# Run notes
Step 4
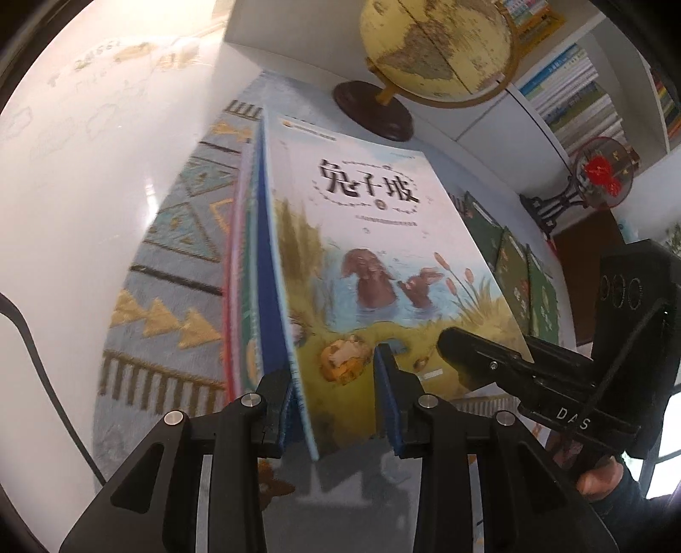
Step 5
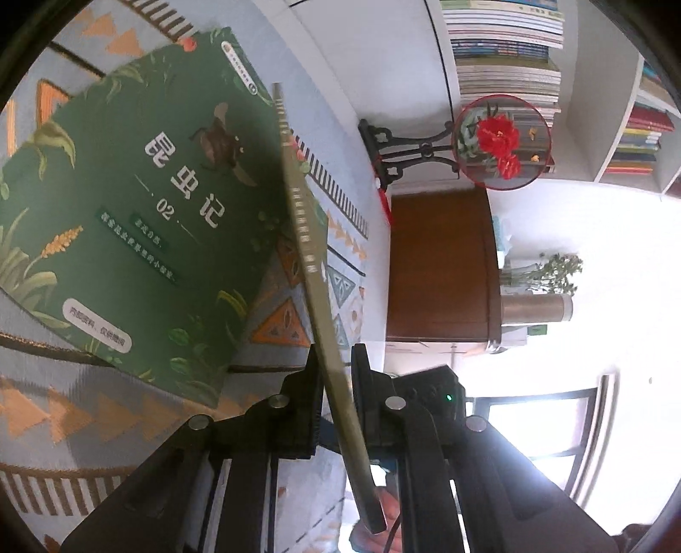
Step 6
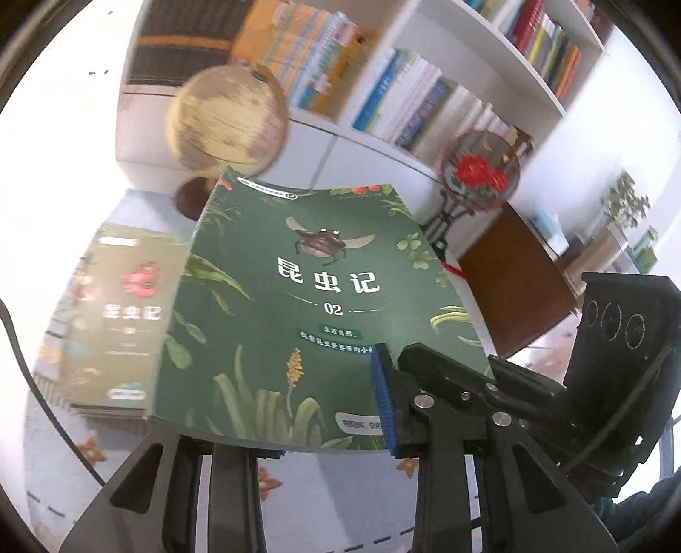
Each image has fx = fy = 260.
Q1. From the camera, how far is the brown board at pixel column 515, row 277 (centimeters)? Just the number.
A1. 56.1

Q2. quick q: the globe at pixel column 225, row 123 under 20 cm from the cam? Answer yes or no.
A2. No

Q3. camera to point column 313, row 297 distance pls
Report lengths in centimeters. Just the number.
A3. 13.9

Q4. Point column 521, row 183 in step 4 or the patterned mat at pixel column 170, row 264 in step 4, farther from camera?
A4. point column 521, row 183 in step 4

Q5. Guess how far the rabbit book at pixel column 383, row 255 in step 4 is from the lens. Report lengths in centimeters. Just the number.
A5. 16.9

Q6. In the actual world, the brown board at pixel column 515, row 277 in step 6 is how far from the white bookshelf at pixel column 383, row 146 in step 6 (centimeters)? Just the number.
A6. 45.8

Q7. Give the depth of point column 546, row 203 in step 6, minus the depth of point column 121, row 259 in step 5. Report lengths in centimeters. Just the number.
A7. 51.8

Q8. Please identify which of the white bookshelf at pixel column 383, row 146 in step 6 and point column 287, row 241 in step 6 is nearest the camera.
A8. point column 287, row 241 in step 6

